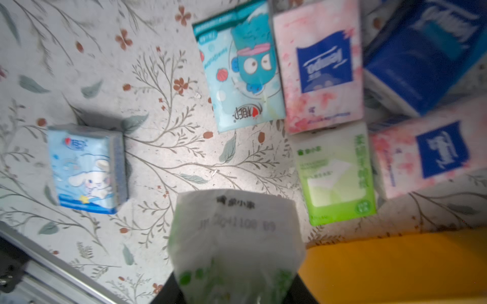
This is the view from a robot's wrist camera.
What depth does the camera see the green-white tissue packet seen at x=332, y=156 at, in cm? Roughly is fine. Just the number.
13
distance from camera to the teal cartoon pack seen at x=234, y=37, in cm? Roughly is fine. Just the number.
11
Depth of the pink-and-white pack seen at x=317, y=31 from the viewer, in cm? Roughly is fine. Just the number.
11
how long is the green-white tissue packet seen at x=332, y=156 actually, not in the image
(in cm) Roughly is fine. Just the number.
7
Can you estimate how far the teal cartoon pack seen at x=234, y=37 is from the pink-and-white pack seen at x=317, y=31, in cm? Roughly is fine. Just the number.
5
